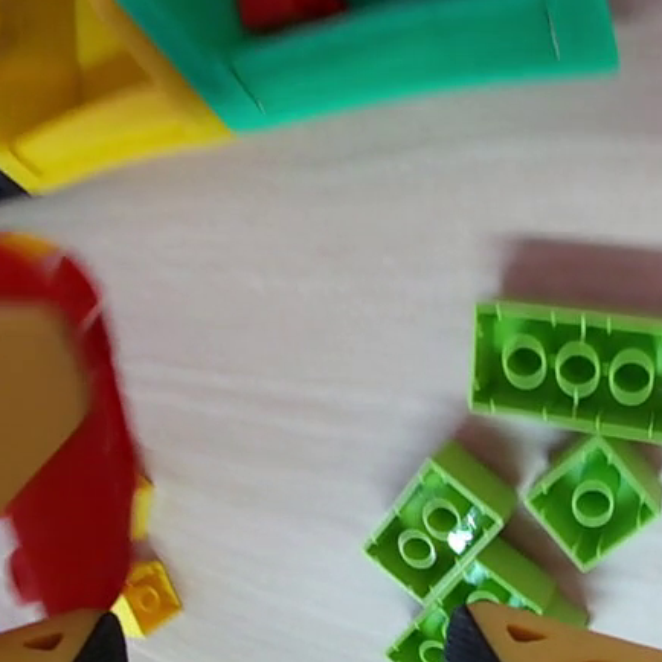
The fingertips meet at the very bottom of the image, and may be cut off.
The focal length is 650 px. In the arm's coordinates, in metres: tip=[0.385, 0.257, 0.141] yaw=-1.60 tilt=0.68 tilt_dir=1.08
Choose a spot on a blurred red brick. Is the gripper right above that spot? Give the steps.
Blurred red brick: pixel (78, 490)
Spot straight below the gripper: (522, 408)
Gap right in the image ≈ -0.026 m
Gap up in the image ≈ 0.025 m, after correcting for the viewing angle (in raw pixels, the point is below the landing spot)
Image right, in the arm's axes = (cos(yaw), sin(yaw)) = (cos(-1.60), sin(-1.60)) = (-0.029, -1.000)
Image up, in the arm's axes = (-sin(yaw), cos(yaw)) = (1.000, -0.029)
Move = gap right · image right + gap up · image up = -0.026 · (-0.029, -1.000) + 0.025 · (1.000, -0.029) = (0.026, 0.025) m
Target = tip + move = (0.385, 0.257) + (0.026, 0.025) = (0.411, 0.282) m
Distance to move = √(0.026² + 0.025²) = 0.036 m
Lined up (within 0.02 m)? 0.036 ≥ 0.02, so no
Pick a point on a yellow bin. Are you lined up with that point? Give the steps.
Yellow bin: pixel (26, 70)
Spot straight below the gripper: (522, 408)
Gap right in the image ≈ -0.204 m
Gap up in the image ≈ 0.127 m
Image right, in the arm's axes = (cos(yaw), sin(yaw)) = (cos(-1.60), sin(-1.60)) = (-0.029, -1.000)
Image up, in the arm's axes = (-sin(yaw), cos(yaw)) = (1.000, -0.029)
Move = gap right · image right + gap up · image up = -0.204 · (-0.029, -1.000) + 0.127 · (1.000, -0.029) = (0.133, 0.200) m
Target = tip + move = (0.385, 0.257) + (0.133, 0.200) = (0.518, 0.457) m
Distance to move = √(0.133² + 0.200²) = 0.240 m
Lined up (within 0.02 m)? 0.240 ≥ 0.02, so no
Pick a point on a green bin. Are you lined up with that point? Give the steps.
Green bin: pixel (408, 55)
Spot straight below the gripper: (522, 408)
Gap right in the image ≈ -0.023 m
Gap up in the image ≈ 0.103 m
Image right, in the arm's axes = (cos(yaw), sin(yaw)) = (cos(-1.60), sin(-1.60)) = (-0.029, -1.000)
Image up, in the arm's axes = (-sin(yaw), cos(yaw)) = (1.000, -0.029)
Move = gap right · image right + gap up · image up = -0.023 · (-0.029, -1.000) + 0.103 · (1.000, -0.029) = (0.104, 0.020) m
Target = tip + move = (0.385, 0.257) + (0.104, 0.020) = (0.489, 0.277) m
Distance to move = √(0.104² + 0.020²) = 0.106 m
Lined up (within 0.02 m)? 0.106 ≥ 0.02, so no
